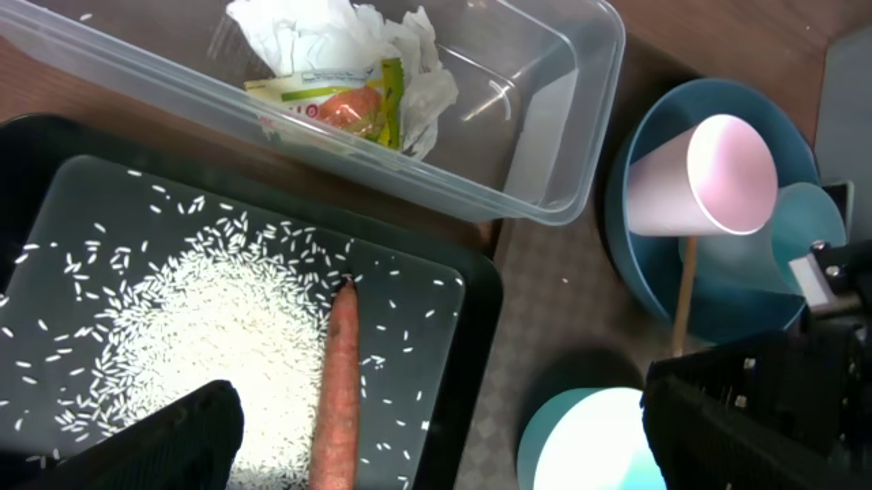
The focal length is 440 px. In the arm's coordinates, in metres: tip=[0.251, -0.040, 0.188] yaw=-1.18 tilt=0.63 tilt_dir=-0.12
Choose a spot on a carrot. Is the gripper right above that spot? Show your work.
Carrot: pixel (334, 395)
Spot straight below the gripper: (338, 325)
Gap right in the image ≈ -0.002 m
Gap up in the image ≈ -0.040 m
Image right, in the arm's axes = (cos(yaw), sin(yaw)) = (cos(-1.18), sin(-1.18)) = (0.381, -0.925)
Image up, in the arm's axes = (-sin(yaw), cos(yaw)) = (0.925, 0.381)
Move = gap right × image right + gap up × image up = -0.002 × (0.381, -0.925) + (-0.040) × (0.925, 0.381) = (-0.038, -0.013) m
Goal = tip + move = (0.251, -0.040) + (-0.038, -0.013) = (0.213, -0.053) m
Length of the move = √((-0.038)² + (-0.013)²) = 0.040 m
Lined up (within 0.02 m)? 0.040 ≥ 0.02, so no
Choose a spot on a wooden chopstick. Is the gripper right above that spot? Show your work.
Wooden chopstick: pixel (684, 294)
Spot straight below the gripper: (338, 325)
Gap right in the image ≈ 0.227 m
Gap up in the image ≈ 0.018 m
Image right, in the arm's axes = (cos(yaw), sin(yaw)) = (cos(-1.18), sin(-1.18)) = (0.381, -0.925)
Image up, in the arm's axes = (-sin(yaw), cos(yaw)) = (0.925, 0.381)
Move = gap right × image right + gap up × image up = 0.227 × (0.381, -0.925) + 0.018 × (0.925, 0.381) = (0.103, -0.203) m
Goal = tip + move = (0.251, -0.040) + (0.103, -0.203) = (0.354, -0.243) m
Length of the move = √(0.103² + (-0.203)²) = 0.228 m
Lined up (within 0.02 m)? 0.228 ≥ 0.02, so no
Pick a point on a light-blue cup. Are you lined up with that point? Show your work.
Light-blue cup: pixel (811, 223)
Spot straight below the gripper: (338, 325)
Gap right in the image ≈ 0.322 m
Gap up in the image ≈ 0.068 m
Image right, in the arm's axes = (cos(yaw), sin(yaw)) = (cos(-1.18), sin(-1.18)) = (0.381, -0.925)
Image up, in the arm's axes = (-sin(yaw), cos(yaw)) = (0.925, 0.381)
Move = gap right × image right + gap up × image up = 0.322 × (0.381, -0.925) + 0.068 × (0.925, 0.381) = (0.186, -0.272) m
Goal = tip + move = (0.251, -0.040) + (0.186, -0.272) = (0.437, -0.312) m
Length of the move = √(0.186² + (-0.272)²) = 0.330 m
Lined up (within 0.02 m)? 0.330 ≥ 0.02, so no
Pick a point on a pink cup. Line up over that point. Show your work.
Pink cup: pixel (702, 177)
Spot straight below the gripper: (338, 325)
Gap right in the image ≈ 0.210 m
Gap up in the image ≈ 0.091 m
Image right, in the arm's axes = (cos(yaw), sin(yaw)) = (cos(-1.18), sin(-1.18)) = (0.381, -0.925)
Image up, in the arm's axes = (-sin(yaw), cos(yaw)) = (0.925, 0.381)
Move = gap right × image right + gap up × image up = 0.210 × (0.381, -0.925) + 0.091 × (0.925, 0.381) = (0.164, -0.160) m
Goal = tip + move = (0.251, -0.040) + (0.164, -0.160) = (0.415, -0.200) m
Length of the move = √(0.164² + (-0.160)²) = 0.229 m
Lined up before moving (within 0.02 m)? 0.229 ≥ 0.02, so no
